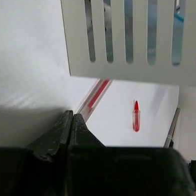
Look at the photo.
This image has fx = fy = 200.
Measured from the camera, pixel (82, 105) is 16.8cm away.
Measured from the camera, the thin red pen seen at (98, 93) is 19.0cm away.
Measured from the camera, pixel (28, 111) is 11.4cm away.
